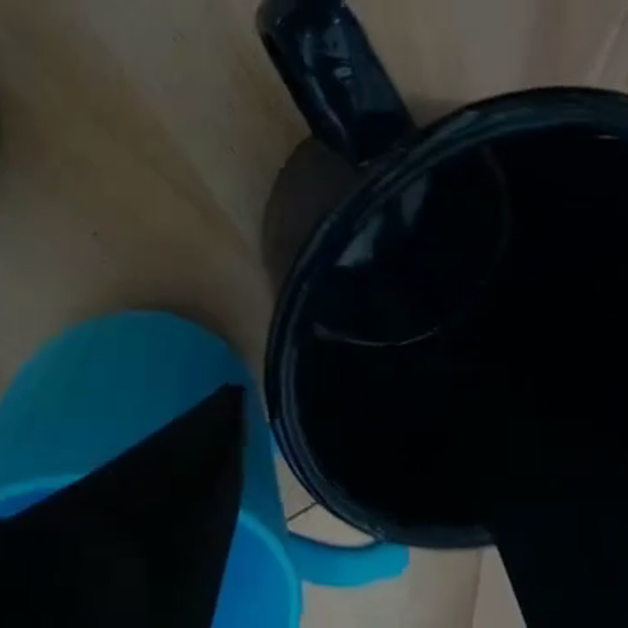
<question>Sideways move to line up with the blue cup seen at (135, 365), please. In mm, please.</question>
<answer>left by 60 millimeters</answer>
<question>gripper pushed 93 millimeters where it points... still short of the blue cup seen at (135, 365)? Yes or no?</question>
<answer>no</answer>
